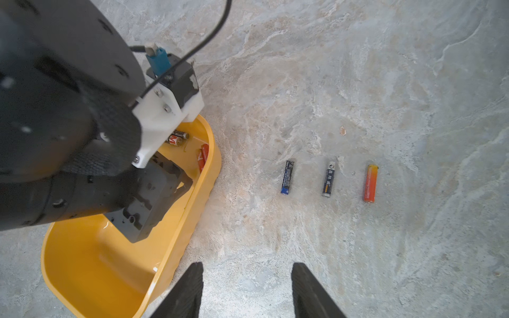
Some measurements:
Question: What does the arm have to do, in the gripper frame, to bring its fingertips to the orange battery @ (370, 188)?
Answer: Right 146 mm, down 28 mm and forward 120 mm

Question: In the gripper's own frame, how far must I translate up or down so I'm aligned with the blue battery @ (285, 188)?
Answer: Down 39 mm

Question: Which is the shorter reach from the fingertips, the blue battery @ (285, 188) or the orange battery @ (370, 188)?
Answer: The blue battery

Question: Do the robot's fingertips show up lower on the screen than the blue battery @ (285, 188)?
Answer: Yes

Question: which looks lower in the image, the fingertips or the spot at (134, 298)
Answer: The spot at (134, 298)

